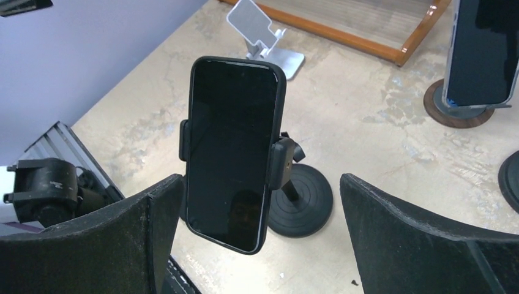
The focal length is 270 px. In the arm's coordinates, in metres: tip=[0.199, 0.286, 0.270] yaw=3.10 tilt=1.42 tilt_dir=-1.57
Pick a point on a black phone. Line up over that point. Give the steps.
Black phone: at (238, 86)
Spot straight below the gripper: (311, 251)
Error right in the picture ≈ -0.017 m
Error up in the picture ≈ 0.072 m
Picture right, in the arm's axes = (cos(yaw), sin(yaw)) = (cos(3.10), sin(3.10)) = (-0.999, 0.042)
Picture up, in the arm's axes = (-sin(yaw), cos(yaw)) = (-0.042, -0.999)
Move = error right · picture right + error up · picture up = -0.017 · (-0.999, 0.042) + 0.072 · (-0.042, -0.999) = (0.014, -0.073) m
New position = tip + move = (0.199, 0.286) + (0.014, -0.073) = (0.213, 0.213) m
Length of the move = √(0.014² + (-0.073)²) = 0.074 m
Already lined up (within 0.02 m)? 0.074 ≥ 0.02, so no
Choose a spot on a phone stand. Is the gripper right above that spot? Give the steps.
Phone stand: at (249, 21)
Spot straight below the gripper: (311, 251)
Error right in the picture ≈ -0.064 m
Error up in the picture ≈ 0.367 m
Picture right, in the arm's axes = (cos(yaw), sin(yaw)) = (cos(3.10), sin(3.10)) = (-0.999, 0.042)
Picture up, in the arm's axes = (-sin(yaw), cos(yaw)) = (-0.042, -0.999)
Move = error right · picture right + error up · picture up = -0.064 · (-0.999, 0.042) + 0.367 · (-0.042, -0.999) = (0.049, -0.369) m
New position = tip + move = (0.199, 0.286) + (0.049, -0.369) = (0.248, -0.083) m
Length of the move = √(0.049² + (-0.369)²) = 0.372 m
Lined up (within 0.02 m)? 0.372 ≥ 0.02, so no
